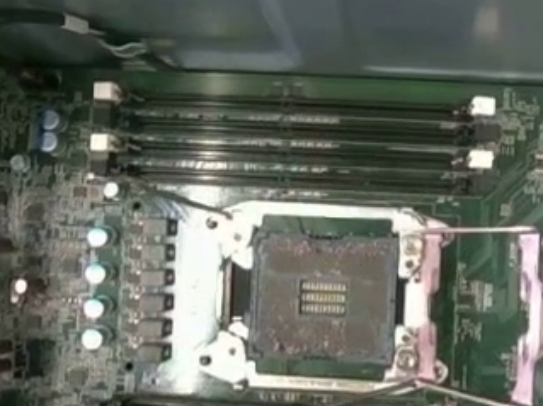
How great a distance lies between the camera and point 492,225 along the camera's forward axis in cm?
26.8

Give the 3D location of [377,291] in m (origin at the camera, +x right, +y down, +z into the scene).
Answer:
(0.043, 0.036, 0.270)

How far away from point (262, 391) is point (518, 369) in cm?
10.6

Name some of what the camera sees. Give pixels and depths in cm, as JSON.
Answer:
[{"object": "socket", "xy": [324, 303], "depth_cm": 27.4}]

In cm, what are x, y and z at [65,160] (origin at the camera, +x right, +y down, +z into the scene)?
(-8.5, -1.7, 30.1)

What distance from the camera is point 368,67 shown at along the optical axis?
272mm

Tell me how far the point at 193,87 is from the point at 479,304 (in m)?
0.150

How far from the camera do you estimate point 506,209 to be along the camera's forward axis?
0.879ft

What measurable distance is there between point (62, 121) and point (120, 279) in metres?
0.070

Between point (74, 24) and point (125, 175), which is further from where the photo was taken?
point (125, 175)

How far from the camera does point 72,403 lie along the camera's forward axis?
0.293 metres

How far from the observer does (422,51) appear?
24.8 cm

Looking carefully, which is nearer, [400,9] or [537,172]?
[400,9]

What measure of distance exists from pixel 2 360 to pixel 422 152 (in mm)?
194

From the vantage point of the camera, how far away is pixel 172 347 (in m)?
0.287

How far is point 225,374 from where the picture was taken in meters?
0.281

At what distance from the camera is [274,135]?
11.22 inches

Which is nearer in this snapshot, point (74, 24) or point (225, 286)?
point (74, 24)
